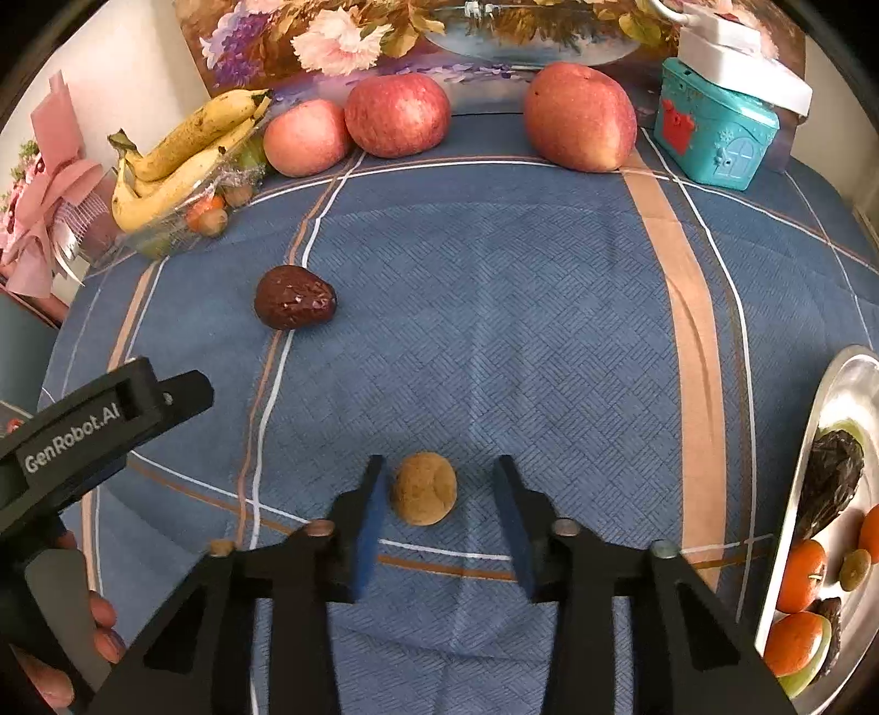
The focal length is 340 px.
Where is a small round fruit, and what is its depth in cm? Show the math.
Pixel: (424, 488)
Edges: (424, 451), (424, 526)
Size in the image = 526 - 451 = 75 px
Physical size ≈ 2.6 cm
Depth = focal length * physical size / size in the image = 340 * 2.6 / 75 = 11.8 cm
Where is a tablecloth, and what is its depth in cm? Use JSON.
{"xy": [495, 330], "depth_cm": 14.0}
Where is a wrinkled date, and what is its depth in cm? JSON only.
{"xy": [294, 297], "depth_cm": 14.7}
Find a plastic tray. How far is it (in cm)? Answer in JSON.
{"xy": [182, 215], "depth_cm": 18.9}
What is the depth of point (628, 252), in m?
0.14
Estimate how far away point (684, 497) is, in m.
0.10
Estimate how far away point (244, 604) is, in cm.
5.5
